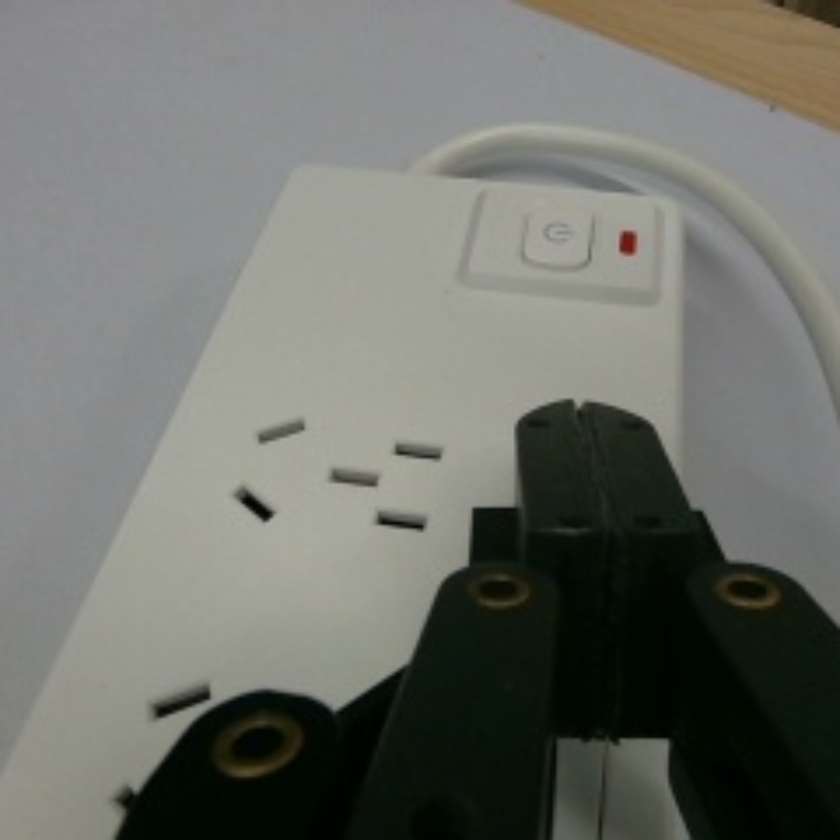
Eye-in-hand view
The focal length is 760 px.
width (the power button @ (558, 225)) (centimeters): 1.2
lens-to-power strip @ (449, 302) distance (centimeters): 14.3
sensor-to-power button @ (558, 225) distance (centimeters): 15.1
